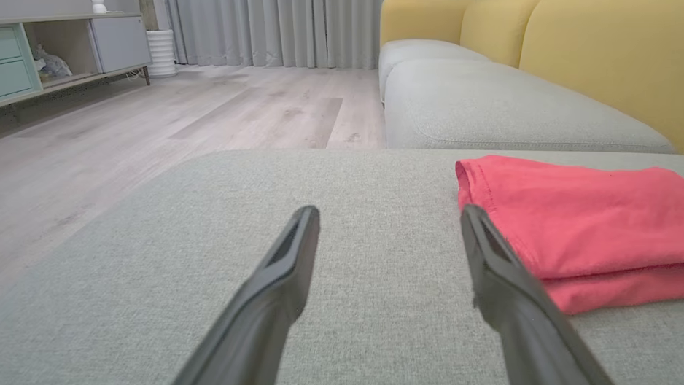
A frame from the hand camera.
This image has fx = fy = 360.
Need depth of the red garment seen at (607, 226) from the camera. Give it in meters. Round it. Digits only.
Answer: 0.2
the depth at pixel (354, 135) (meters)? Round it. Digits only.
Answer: 1.7
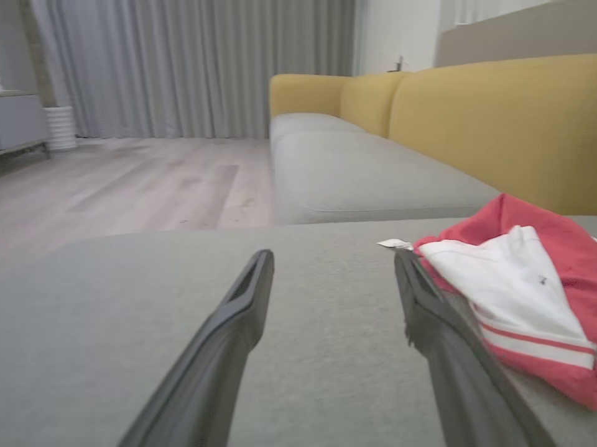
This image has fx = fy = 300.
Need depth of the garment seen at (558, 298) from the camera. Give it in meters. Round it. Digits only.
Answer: 0.2
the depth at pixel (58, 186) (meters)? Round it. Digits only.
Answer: 1.9
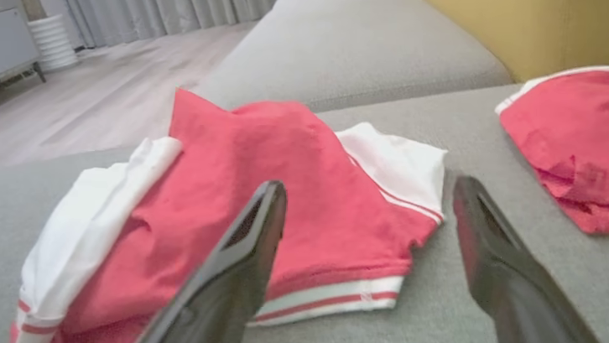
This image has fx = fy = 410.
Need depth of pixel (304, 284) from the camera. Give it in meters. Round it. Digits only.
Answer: 0.2
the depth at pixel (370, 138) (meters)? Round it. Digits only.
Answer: 0.3
